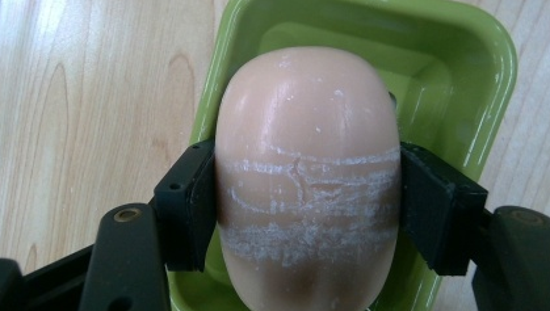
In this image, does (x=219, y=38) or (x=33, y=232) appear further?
(x=33, y=232)

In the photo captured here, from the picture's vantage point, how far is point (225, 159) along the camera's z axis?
7.5 cm

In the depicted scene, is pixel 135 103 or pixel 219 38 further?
pixel 135 103

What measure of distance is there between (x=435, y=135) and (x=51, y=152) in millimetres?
179

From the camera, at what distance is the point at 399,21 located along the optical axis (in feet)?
0.29

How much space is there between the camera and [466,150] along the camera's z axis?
0.09 metres

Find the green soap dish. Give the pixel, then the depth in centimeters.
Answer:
(482,78), 8.6 centimeters

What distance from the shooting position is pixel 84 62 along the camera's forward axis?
0.458 ft

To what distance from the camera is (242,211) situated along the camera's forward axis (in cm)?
7.2

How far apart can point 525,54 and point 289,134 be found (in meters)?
0.11

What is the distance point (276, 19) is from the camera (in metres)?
0.10

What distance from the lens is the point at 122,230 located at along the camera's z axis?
0.06 m

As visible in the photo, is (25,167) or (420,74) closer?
(420,74)

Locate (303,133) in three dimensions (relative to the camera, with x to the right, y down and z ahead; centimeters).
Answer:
(0.7, -0.5, 6.6)

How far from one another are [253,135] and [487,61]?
7.4 cm

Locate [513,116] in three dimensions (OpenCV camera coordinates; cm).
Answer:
(9.4, -1.5, 11.1)

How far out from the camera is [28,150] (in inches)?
5.84

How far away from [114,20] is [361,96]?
0.13 meters
